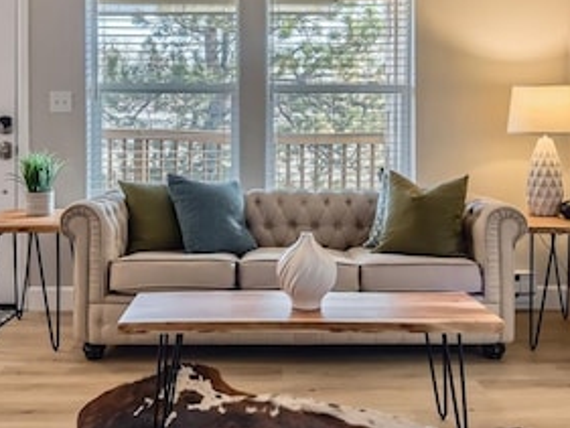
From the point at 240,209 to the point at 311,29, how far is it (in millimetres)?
1198

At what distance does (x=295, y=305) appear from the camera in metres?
2.24

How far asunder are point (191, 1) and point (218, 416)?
2.42 metres

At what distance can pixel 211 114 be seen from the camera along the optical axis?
150 inches

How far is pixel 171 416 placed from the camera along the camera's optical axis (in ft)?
7.81

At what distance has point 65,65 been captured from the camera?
3742 millimetres

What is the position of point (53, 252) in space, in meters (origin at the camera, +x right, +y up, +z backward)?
(-1.37, -0.22, -3.84)

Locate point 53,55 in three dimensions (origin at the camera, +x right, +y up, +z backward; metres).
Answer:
(-1.37, 0.94, -3.73)

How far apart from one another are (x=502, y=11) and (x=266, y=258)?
2099mm

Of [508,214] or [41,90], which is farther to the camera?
[41,90]

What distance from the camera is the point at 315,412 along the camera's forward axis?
2425 mm

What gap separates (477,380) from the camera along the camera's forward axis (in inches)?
111

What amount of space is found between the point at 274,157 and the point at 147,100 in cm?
84

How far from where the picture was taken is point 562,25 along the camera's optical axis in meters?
3.79

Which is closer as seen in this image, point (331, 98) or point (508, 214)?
point (508, 214)

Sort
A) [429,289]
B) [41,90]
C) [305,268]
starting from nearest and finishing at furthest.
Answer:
[305,268], [429,289], [41,90]

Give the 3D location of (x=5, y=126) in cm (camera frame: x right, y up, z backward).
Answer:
(-166, 52, -376)

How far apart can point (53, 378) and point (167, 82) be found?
1.79 metres

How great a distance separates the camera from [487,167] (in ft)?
12.7

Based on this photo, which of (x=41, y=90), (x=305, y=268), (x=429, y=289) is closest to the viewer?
(x=305, y=268)

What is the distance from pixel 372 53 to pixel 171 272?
180 centimetres

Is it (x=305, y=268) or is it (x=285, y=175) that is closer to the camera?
(x=305, y=268)

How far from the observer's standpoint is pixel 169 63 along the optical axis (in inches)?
149
